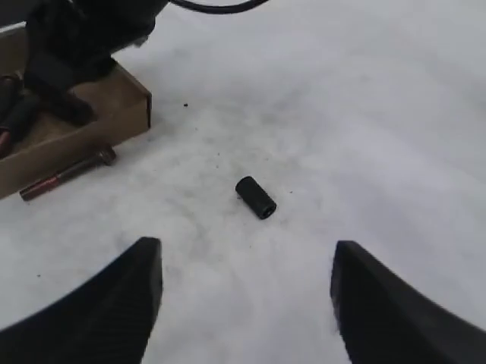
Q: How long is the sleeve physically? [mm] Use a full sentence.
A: The object referred to as the sleeve is roughly 39 mm long.
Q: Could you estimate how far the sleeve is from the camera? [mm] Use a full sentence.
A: The photo places the sleeve at a depth of 300 mm.
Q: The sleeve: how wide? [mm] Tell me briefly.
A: The sleeve is approximately 19 mm in width.
